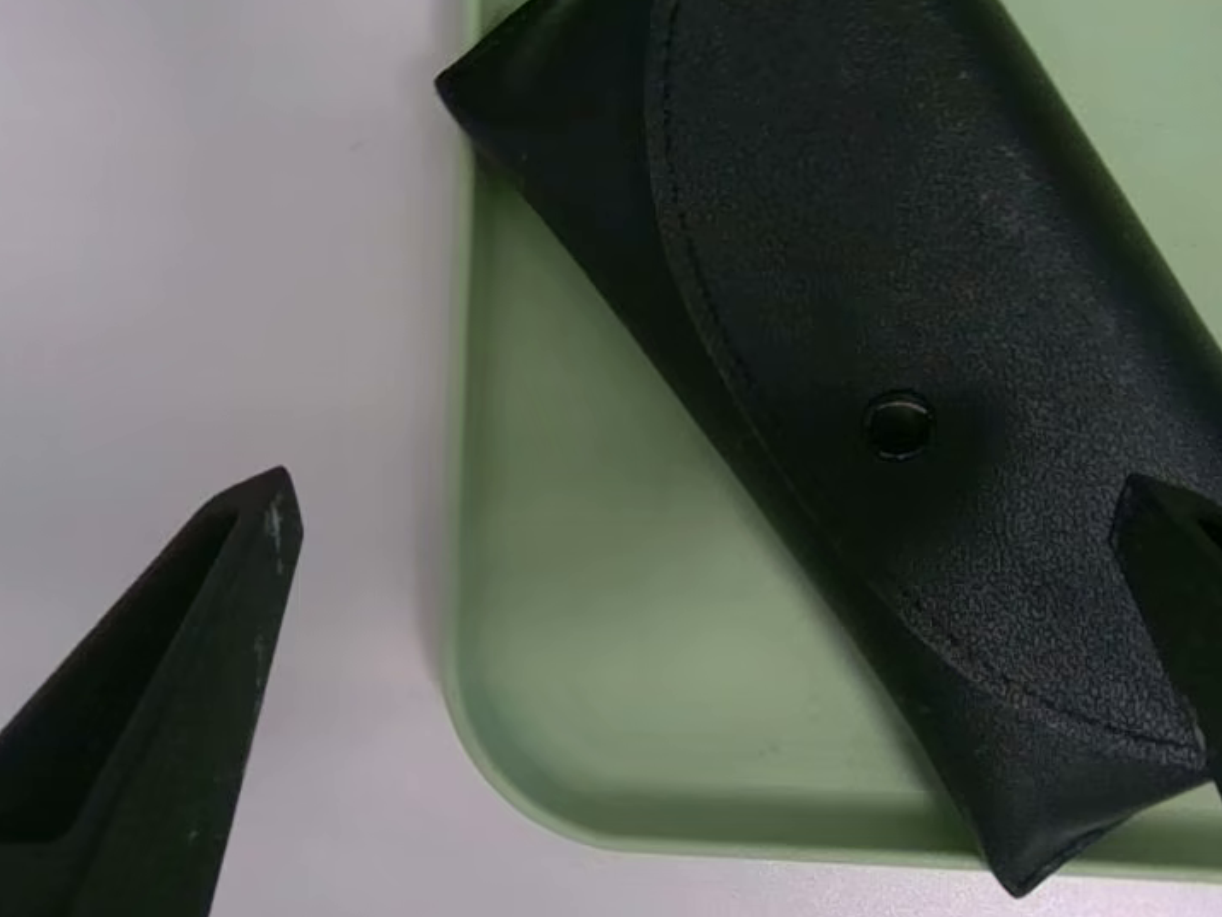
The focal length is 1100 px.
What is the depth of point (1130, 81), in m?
0.184
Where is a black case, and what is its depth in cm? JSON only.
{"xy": [763, 110], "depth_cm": 14.8}
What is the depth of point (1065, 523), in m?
0.155
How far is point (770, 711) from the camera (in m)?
0.200
